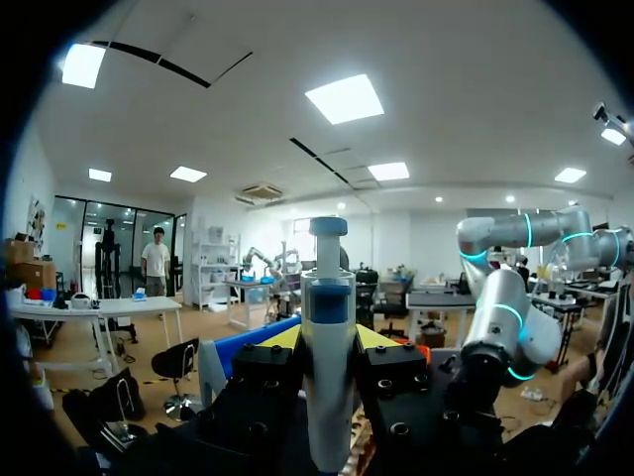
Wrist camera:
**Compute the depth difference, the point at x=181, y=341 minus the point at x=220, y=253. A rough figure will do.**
-3.2 m

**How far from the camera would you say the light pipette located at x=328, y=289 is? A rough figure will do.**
0.1 m

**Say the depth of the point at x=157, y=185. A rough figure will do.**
3.3 m

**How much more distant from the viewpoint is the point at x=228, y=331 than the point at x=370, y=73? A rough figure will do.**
1.6 m

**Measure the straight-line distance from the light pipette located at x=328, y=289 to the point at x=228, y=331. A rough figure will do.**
3.4 m

